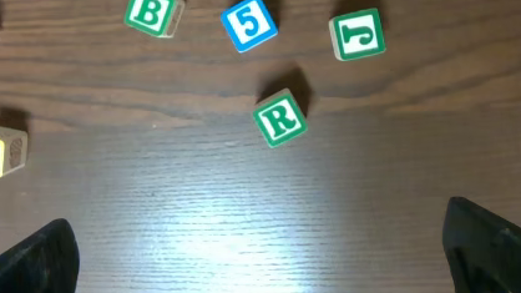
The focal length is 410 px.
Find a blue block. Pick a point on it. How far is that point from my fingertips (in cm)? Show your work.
Where the fingertips would meet: at (245, 242), depth ≈ 9.5 cm
Blue block: at (248, 23), depth ≈ 27.6 cm
Ahead = object depth - fingertip depth = 27.6 - 9.5 = 18.1 cm
Right of the fingertips ≈ 0.2 cm
Down from the fingertips ≈ -8.3 cm
Straight-line distance = √(ahead² + right² + down²) = √(18.1² + 0.2² + (-8.3)²) = 19.9 cm
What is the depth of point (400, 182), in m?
0.312
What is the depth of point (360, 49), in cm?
27.2
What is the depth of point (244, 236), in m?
0.329
